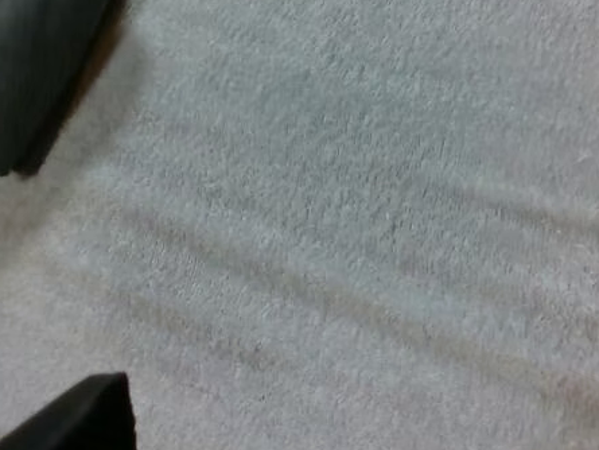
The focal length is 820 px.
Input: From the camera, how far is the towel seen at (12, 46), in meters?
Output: About 0.537 m
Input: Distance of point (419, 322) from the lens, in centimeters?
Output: About 39.4 cm
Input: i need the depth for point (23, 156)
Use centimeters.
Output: About 55.4 cm
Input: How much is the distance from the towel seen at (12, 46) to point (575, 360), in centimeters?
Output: About 39.2 cm
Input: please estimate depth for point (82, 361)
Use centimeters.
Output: About 48.8 cm
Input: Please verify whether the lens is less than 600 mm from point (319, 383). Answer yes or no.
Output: Yes
